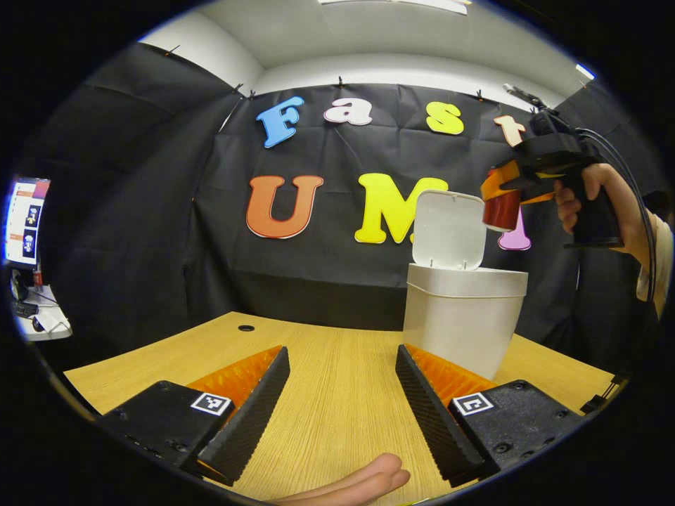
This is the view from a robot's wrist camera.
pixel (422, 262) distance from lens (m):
0.479
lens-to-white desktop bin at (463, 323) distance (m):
0.283
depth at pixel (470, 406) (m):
0.057
